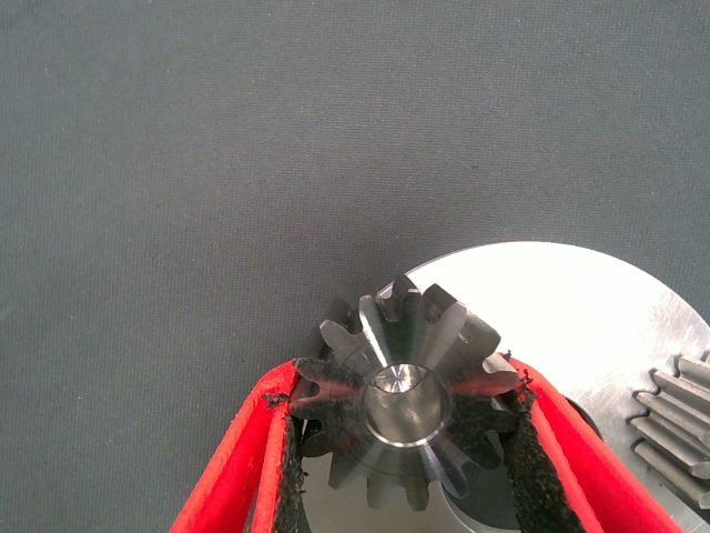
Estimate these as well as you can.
Measured from the camera, the closer of the spot at pixel (91, 473) and the smaller gear @ (409, 389) is the smaller gear @ (409, 389).
As the crow flies, the smaller gear @ (409, 389) to the disc @ (588, 321) is 7.3 cm.
The distance between the lens and the disc @ (588, 321) is 12.5 cm.
